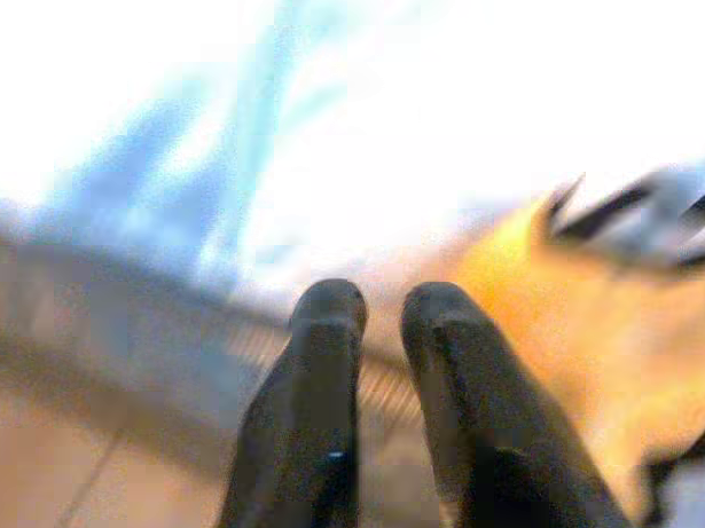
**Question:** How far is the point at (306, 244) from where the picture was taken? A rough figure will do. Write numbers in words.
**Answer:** fifteen centimetres

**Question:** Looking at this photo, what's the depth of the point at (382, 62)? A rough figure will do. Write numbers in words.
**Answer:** fourteen centimetres

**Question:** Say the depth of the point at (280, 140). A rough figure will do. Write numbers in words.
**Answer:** fourteen centimetres

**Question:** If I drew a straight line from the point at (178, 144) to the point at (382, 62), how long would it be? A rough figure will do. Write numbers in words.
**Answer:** six centimetres

